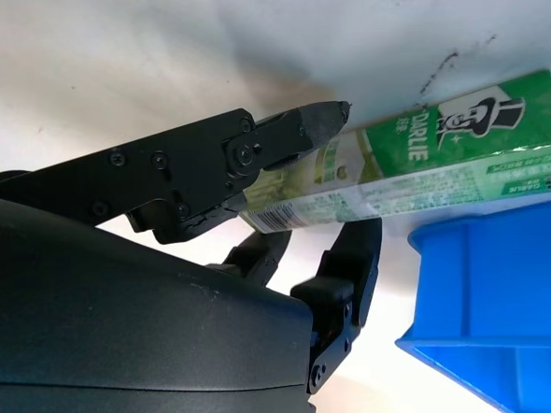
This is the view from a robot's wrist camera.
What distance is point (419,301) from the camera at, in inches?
Around 8 in.
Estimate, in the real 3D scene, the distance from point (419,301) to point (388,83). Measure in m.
0.12 m or so.
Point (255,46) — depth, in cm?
It's about 15 cm away.
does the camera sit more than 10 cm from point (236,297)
no
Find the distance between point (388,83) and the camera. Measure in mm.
145 mm, roughly.
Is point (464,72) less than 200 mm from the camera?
yes
